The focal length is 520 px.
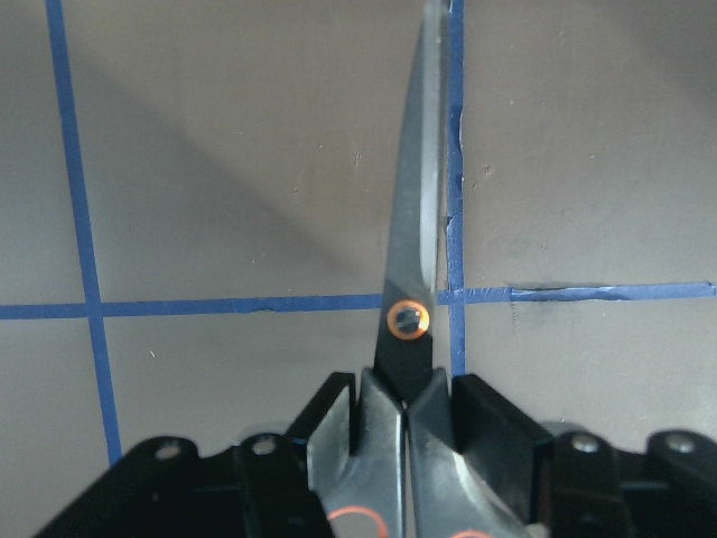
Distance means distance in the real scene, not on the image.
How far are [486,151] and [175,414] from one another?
0.879 feet

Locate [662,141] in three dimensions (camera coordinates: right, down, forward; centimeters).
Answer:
(18.3, -7.8, 32.4)

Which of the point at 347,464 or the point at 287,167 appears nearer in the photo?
the point at 347,464

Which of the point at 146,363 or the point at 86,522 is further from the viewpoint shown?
the point at 146,363

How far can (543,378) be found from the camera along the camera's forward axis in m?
0.350

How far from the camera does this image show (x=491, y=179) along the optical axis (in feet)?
1.076

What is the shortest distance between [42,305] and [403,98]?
0.268 m

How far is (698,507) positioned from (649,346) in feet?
0.945

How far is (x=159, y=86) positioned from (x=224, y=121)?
1.73 inches

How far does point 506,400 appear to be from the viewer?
0.125m

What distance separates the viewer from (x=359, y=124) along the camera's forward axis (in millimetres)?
322

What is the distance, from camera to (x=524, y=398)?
0.353 m

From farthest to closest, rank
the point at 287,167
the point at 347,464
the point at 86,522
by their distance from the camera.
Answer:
the point at 287,167
the point at 347,464
the point at 86,522

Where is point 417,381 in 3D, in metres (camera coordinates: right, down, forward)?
(0.013, 0.030, 0.137)

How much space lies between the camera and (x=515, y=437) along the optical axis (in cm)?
11.0

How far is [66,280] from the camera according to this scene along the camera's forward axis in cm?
33.9

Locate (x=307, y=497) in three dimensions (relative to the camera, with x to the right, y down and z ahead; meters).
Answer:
(-0.010, 0.038, 0.086)

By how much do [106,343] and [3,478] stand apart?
0.415ft

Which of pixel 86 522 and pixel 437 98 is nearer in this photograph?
pixel 86 522

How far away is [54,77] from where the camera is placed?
1.042ft

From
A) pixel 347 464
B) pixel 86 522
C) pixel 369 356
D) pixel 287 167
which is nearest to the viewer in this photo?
pixel 86 522

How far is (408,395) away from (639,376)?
276 millimetres

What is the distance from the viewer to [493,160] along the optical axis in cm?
32.6
